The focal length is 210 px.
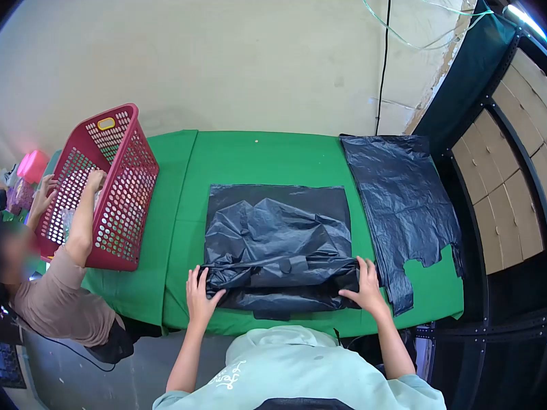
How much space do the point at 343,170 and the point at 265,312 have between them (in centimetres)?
59.7

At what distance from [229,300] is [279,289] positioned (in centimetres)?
14.9

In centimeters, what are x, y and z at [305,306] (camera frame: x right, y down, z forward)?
(9.0, 28.1, 52.6)

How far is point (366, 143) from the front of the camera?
854mm

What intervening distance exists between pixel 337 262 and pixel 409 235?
40.2cm

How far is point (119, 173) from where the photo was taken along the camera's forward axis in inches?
18.31

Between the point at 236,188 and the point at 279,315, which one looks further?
the point at 236,188

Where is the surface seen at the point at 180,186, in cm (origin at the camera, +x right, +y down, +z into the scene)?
(-36.0, -7.2, 75.7)

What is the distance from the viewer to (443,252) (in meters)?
0.647

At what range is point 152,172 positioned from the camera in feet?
2.316

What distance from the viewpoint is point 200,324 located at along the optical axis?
16.61 inches

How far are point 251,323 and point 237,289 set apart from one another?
129mm

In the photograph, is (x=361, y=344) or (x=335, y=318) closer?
(x=335, y=318)

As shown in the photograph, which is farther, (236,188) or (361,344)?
(361,344)

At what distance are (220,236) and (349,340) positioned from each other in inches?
35.65

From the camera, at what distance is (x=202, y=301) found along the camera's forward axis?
45.5 cm

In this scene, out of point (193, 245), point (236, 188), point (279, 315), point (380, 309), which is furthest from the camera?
point (236, 188)

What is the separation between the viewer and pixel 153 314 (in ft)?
1.710

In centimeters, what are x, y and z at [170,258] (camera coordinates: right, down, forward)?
(-34.5, 17.8, 62.6)

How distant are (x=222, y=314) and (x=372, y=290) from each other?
0.426m

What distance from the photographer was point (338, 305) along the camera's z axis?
0.514 m

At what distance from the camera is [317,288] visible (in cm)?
53.4

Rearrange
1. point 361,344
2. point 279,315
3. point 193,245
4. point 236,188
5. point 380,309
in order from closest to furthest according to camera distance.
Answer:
1. point 380,309
2. point 279,315
3. point 193,245
4. point 236,188
5. point 361,344
